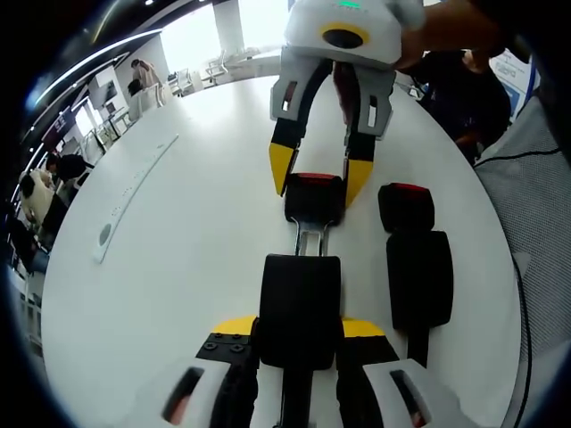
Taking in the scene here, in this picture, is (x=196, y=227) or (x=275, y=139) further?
(x=196, y=227)

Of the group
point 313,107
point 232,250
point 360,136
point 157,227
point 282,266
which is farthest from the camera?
point 313,107

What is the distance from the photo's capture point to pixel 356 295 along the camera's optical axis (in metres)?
0.13

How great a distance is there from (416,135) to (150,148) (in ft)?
1.75

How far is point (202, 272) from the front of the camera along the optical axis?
148 mm

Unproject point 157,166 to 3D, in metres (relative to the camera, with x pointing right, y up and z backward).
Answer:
(-0.241, 0.107, -0.251)

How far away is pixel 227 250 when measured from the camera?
6.25 inches

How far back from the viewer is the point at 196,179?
21.5 centimetres

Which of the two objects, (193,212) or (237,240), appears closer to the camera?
(237,240)

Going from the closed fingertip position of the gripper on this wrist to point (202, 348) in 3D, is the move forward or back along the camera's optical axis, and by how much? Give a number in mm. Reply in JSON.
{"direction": "back", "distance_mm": 52}

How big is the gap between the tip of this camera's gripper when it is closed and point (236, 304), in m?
0.05

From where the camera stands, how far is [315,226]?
0.514 ft

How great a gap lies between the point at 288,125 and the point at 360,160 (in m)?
0.07

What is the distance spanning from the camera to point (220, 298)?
0.14 m

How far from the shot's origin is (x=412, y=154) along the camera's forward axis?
218 millimetres

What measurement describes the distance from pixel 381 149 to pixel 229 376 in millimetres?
275

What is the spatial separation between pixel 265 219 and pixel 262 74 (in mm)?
1981

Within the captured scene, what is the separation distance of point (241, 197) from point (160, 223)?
0.11 metres

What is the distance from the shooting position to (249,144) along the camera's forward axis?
24.4cm

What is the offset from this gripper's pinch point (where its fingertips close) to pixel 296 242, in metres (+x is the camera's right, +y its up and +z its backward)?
(-0.003, 0.047, -0.039)

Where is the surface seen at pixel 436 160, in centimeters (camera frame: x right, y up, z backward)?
(21.2, 10.2, -21.3)

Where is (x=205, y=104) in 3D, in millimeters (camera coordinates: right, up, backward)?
(-248, 338, -394)

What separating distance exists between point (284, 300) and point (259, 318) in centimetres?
1.8

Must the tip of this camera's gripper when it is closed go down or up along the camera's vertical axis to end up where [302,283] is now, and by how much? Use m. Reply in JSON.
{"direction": "up", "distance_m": 0.026}

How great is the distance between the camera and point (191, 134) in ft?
0.96

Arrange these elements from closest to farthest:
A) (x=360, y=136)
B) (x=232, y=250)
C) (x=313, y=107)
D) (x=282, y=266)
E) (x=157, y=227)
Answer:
(x=282, y=266)
(x=360, y=136)
(x=232, y=250)
(x=157, y=227)
(x=313, y=107)

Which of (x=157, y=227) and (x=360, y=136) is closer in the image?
(x=360, y=136)
